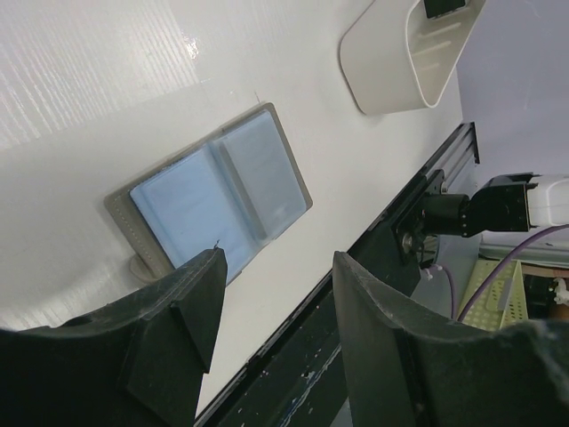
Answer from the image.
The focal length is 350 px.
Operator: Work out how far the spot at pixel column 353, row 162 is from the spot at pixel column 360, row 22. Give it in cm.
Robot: 14.7 centimetres.
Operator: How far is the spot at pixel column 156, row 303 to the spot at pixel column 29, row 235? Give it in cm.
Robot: 13.7 centimetres.
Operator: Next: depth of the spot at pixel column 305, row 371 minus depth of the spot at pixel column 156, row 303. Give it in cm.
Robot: 26.3 centimetres.
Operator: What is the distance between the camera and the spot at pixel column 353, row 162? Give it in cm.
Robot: 40.0 centimetres.
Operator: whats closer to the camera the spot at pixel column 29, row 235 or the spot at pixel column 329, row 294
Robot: The spot at pixel column 29, row 235.
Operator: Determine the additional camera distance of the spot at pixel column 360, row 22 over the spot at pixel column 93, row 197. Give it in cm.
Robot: 16.6 centimetres.
